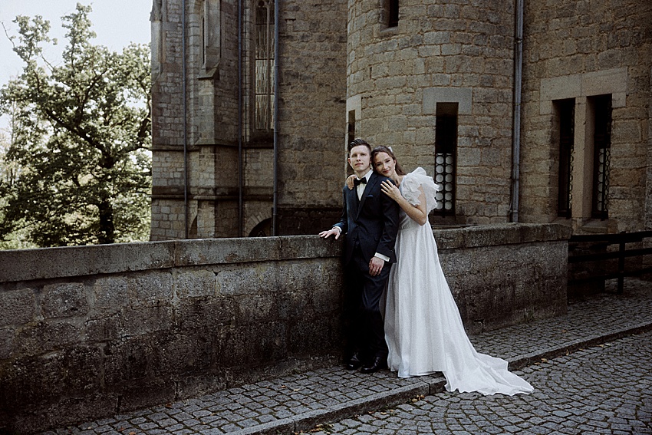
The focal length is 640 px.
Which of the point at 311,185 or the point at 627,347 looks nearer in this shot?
the point at 627,347

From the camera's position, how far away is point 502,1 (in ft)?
36.5

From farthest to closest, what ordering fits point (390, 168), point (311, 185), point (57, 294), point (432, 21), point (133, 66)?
point (133, 66)
point (311, 185)
point (432, 21)
point (390, 168)
point (57, 294)

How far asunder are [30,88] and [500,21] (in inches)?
796

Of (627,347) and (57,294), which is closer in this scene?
(57,294)

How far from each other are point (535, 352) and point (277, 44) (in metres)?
12.5

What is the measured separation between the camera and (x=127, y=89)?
2639 cm

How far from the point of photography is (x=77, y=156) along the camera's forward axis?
80.4ft

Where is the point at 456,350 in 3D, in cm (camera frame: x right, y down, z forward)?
(107, 109, 523)

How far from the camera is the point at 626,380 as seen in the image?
525cm

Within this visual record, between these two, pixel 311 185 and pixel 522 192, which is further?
pixel 311 185

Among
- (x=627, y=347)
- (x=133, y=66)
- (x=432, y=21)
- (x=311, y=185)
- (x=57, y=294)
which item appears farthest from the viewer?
(x=133, y=66)

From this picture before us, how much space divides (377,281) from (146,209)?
22.9 m

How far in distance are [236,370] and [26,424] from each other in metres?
1.50

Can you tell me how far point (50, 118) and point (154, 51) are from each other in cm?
705

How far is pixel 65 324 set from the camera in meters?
4.04

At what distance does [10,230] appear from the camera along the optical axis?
23734mm

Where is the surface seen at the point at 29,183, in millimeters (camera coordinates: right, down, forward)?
(-11065, -1260, 23844)

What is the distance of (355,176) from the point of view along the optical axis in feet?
17.7

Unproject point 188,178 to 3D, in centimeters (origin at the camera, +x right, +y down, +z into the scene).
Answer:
(-436, -124, 2022)

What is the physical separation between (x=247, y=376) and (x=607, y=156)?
8275mm

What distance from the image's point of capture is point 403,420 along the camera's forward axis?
171 inches

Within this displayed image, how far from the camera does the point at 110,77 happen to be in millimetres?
25828
